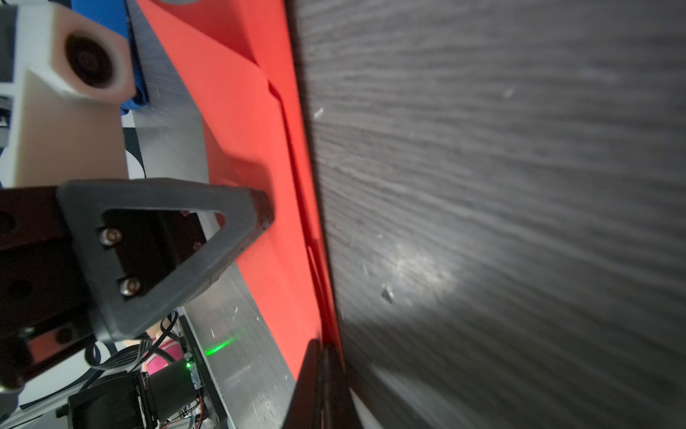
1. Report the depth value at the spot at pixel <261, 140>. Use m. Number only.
0.09
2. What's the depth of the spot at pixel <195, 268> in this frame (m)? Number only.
0.10
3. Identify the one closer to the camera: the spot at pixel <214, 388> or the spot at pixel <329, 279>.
spot at pixel <329, 279>
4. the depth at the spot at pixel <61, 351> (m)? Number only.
0.10
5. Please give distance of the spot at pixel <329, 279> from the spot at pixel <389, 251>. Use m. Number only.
0.03
